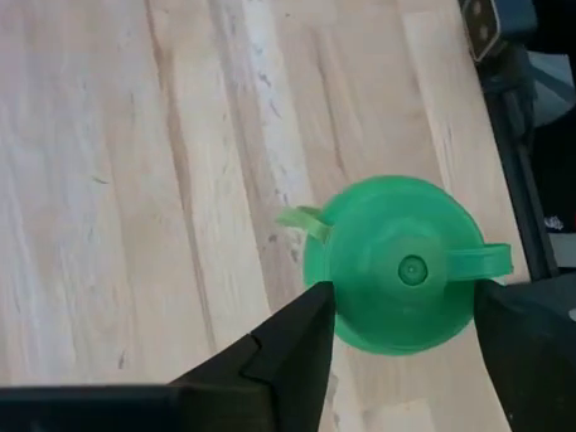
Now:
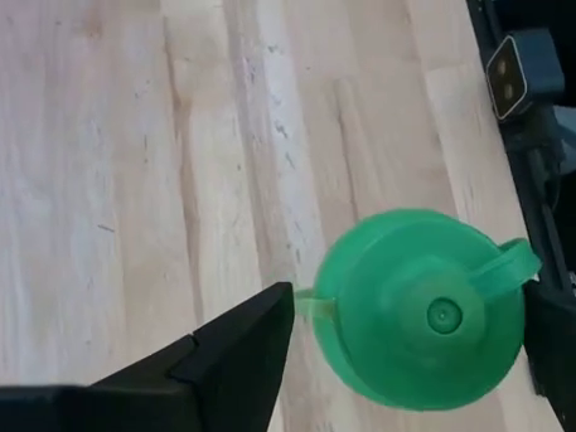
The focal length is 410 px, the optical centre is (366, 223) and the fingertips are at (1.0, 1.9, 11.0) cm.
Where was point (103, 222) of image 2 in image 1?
[97, 174]
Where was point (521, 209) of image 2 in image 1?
[497, 149]
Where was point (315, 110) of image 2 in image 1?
[296, 58]
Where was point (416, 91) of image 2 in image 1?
[395, 36]
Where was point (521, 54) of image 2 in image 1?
out of view
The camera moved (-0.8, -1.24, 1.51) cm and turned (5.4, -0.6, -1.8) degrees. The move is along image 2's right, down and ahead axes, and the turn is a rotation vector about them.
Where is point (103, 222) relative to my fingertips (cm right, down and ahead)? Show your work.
Match in image 1: (97, 174)
Lens distortion: small
Corrected for the turn = (97, 174) rotated by (-5.4, 0.6, 1.8) degrees = (106, 205)
Disparity in y = 205 - 222 = -17 px
Pixels from centre = 205 - 223 = -18 px
Depth = (focal length * move down - pixels from centre * move ahead) / disparity = (410 * (-1.24) - (-18) * 1.51) / (-17) = (-508.4 - (-27.18)) / (-17) = -481.22 / (-17) = 28.3 cm
Right of the camera = (x - centre x) * depth / focal length = (103 - 366) * 28.3 / 410 = -18.2 cm
Down from the camera = (y - centre y) * depth / focal length = (222 - 223) * 28.3 / 410 = -0.1 cm
Offset = (right, down, depth) - fingertips = (-18.2, -0.1, 28.3) - (1.0, 1.9, 11.0) = (-19.2, -2.0, 17.3) cm
Between the fingers? no
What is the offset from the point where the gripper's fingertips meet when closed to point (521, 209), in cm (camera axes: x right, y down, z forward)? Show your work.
Match in image 1: (497, 149)
Lens distortion: small
Corrected for the turn = (497, 149) rotated by (-5.4, 0.6, 1.8) degrees = (502, 192)
Disparity in x = 502 - 521 = -19 px
Pixels from centre = 502 - 366 = 136 px
Depth = (focal length * move right - pixels from centre * move ahead) / disparity = (410 * (-0.8) - 136 * 1.51) / (-19) = (-328 - 205.36) / (-19) = -533.36 / (-19) = 28.1 cm
Right of the camera = (x - centre x) * depth / focal length = (521 - 366) * 28.1 / 410 = 10.6 cm
Down from the camera = (y - centre y) * depth / focal length = (209 - 223) * 28.1 / 410 = -1.0 cm
Offset = (right, down, depth) - fingertips = (10.6, -1.0, 28.1) - (1.0, 1.9, 11.0) = (9.6, -2.9, 17.1) cm
Between the fingers? no
